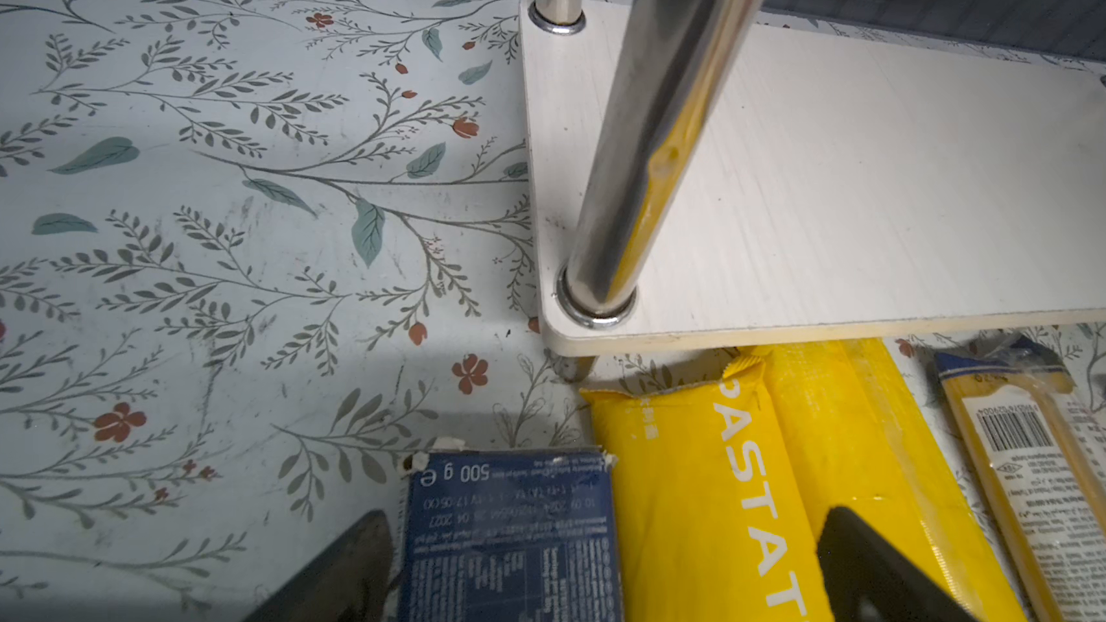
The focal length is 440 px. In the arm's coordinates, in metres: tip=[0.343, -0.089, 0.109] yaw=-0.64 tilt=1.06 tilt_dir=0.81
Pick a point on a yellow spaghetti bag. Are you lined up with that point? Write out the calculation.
Yellow spaghetti bag: pixel (724, 593)
Going straight down, the gripper lands at: (568, 550)
Gap right in the image ≈ 0.058 m
Gap up in the image ≈ -0.012 m
Image right, in the arm's axes = (cos(yaw), sin(yaw)) = (cos(-0.64), sin(-0.64)) = (0.802, -0.597)
Image up, in the arm's axes = (-sin(yaw), cos(yaw)) = (0.597, 0.802)
Move = gap right × image right + gap up × image up = 0.058 × (0.802, -0.597) + (-0.012) × (0.597, 0.802) = (0.039, -0.044) m
New position = tip + move = (0.343, -0.089) + (0.039, -0.044) = (0.382, -0.133) m
Distance to move = √(0.039² + (-0.044)²) = 0.059 m
Lined up (within 0.02 m)? 0.059 ≥ 0.02, so no
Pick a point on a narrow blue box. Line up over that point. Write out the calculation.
Narrow blue box: pixel (512, 593)
Going straight down, the gripper lands at: (568, 550)
Gap right in the image ≈ -0.017 m
Gap up in the image ≈ -0.011 m
Image right, in the arm's axes = (cos(yaw), sin(yaw)) = (cos(-0.64), sin(-0.64)) = (0.802, -0.597)
Image up, in the arm's axes = (-sin(yaw), cos(yaw)) = (0.597, 0.802)
Move = gap right × image right + gap up × image up = -0.017 × (0.802, -0.597) + (-0.011) × (0.597, 0.802) = (-0.020, 0.001) m
New position = tip + move = (0.343, -0.089) + (-0.020, 0.001) = (0.323, -0.088) m
Distance to move = √((-0.020)² + 0.001²) = 0.02002 m
Already lined up (within 0.02 m)? 0.02002 ≥ 0.02, so no
